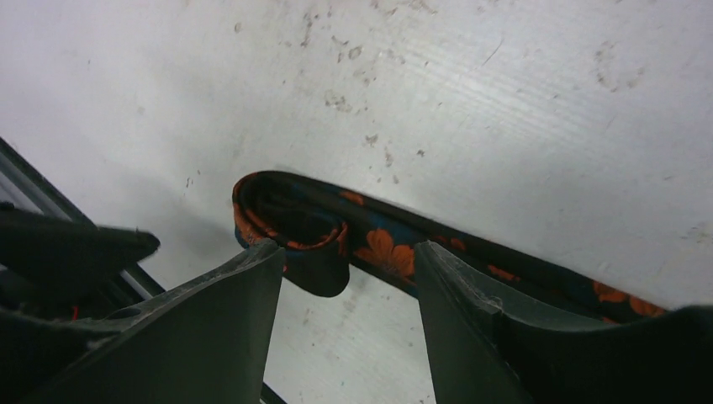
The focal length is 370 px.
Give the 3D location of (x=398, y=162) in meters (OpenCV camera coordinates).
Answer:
(0.027, -0.024, 0.226)

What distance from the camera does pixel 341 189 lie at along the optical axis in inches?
9.59

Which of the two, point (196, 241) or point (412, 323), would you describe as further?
point (196, 241)

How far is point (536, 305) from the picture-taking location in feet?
0.27

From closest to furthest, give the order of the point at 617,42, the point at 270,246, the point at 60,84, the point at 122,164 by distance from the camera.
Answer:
the point at 270,246 < the point at 617,42 < the point at 122,164 < the point at 60,84

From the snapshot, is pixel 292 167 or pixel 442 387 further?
pixel 292 167

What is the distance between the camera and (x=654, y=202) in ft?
0.57

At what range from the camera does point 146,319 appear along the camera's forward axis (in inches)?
2.59

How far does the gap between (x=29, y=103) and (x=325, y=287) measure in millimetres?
423

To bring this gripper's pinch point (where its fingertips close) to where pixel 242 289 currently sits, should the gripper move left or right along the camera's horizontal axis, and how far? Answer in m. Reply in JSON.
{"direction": "left", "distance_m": 0.027}

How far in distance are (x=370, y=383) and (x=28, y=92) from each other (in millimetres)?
471

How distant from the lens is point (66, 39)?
0.36 meters

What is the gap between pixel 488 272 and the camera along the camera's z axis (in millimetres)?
206

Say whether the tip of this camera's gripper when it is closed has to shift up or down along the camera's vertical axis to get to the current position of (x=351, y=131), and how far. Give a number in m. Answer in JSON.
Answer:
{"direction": "up", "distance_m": 0.064}

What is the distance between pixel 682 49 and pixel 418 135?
126 mm

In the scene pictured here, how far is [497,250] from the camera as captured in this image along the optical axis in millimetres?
205

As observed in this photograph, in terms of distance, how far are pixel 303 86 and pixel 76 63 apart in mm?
269

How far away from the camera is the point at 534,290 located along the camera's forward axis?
0.648 feet

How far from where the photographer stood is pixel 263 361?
0.12 meters

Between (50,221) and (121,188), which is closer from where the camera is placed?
(50,221)

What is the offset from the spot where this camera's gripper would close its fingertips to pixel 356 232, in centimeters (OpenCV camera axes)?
(0.5, 0.1, 8.0)

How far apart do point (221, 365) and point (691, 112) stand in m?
0.21

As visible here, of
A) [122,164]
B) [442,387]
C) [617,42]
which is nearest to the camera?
[442,387]

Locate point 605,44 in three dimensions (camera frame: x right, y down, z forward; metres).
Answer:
(0.122, -0.076, 0.174)

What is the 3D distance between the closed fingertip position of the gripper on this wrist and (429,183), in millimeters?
90

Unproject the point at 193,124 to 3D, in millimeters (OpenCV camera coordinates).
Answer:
(-131, -63, 297)

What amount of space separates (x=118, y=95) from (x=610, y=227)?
394 millimetres
